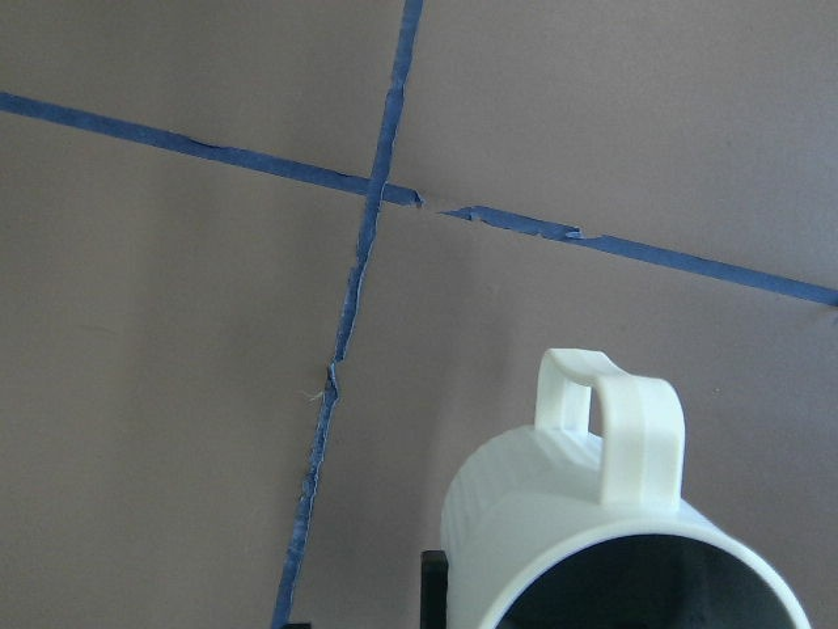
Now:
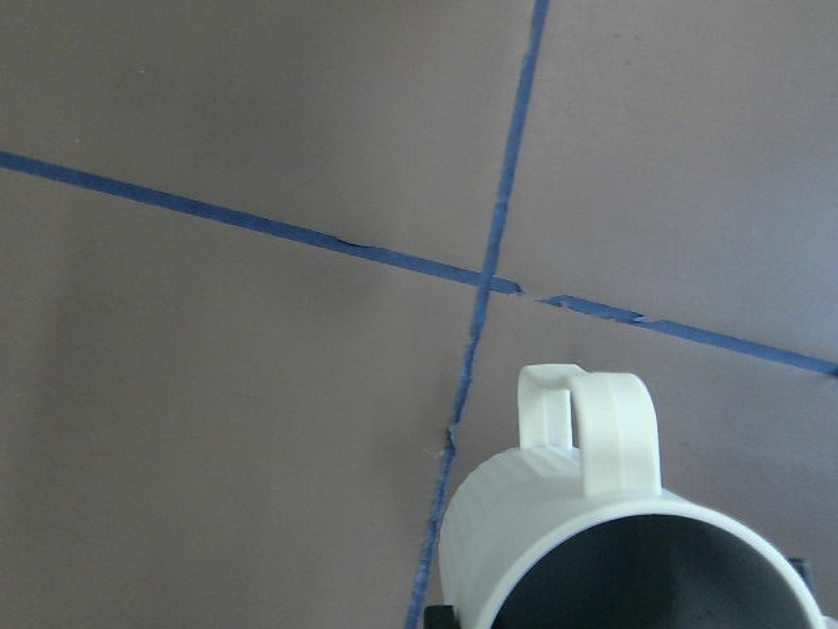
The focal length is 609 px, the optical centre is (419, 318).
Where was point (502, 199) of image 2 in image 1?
[397, 85]
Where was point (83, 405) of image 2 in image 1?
out of view
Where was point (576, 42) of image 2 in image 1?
out of view
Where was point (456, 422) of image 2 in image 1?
[338, 359]
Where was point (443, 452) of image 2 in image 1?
[322, 394]
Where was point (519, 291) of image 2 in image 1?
[418, 201]
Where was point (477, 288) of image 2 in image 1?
[364, 198]
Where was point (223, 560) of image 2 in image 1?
[73, 508]
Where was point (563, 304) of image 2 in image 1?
[475, 217]
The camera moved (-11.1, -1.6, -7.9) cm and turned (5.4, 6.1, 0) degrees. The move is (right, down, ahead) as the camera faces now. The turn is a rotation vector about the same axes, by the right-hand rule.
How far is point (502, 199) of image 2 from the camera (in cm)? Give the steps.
Same point in image 1: (397, 85)
Lens distortion: small
Corrected for the turn = (397, 85) rotated by (-5.4, -6.1, 0) degrees = (333, 147)
Disparity in x = 333 - 502 = -169 px
Pixels from centre = 333 - 419 = -86 px
Depth = (focal length * move right - pixels from centre * move ahead) / disparity = (609 * (-11.1) - (-86) * (-7.9)) / (-169) = (-6759.9 - 679.4) / (-169) = -7439.3 / (-169) = 44.0 cm
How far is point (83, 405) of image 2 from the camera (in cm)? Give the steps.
Same point in image 1: out of view, so can't triangulate
Depth by eye: about 38.6 cm
